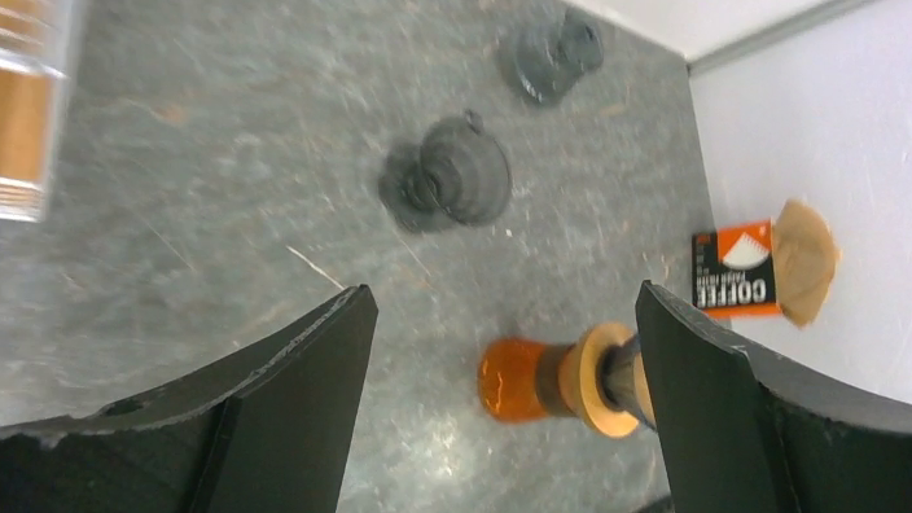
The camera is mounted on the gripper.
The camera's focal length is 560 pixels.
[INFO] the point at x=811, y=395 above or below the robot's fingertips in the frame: below
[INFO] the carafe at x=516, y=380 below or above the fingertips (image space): below
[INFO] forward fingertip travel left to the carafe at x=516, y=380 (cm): 14.8
